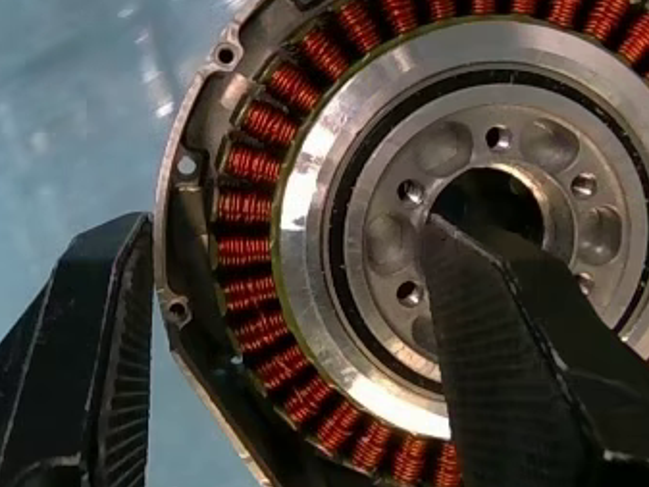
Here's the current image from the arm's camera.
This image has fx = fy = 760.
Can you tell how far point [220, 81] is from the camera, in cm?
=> around 11.0 cm
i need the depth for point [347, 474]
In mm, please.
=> around 120 mm
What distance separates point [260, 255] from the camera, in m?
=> around 0.114 m
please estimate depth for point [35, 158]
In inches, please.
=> around 5.9 in
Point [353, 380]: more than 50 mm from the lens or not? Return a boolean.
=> true
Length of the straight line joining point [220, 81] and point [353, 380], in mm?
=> around 48 mm
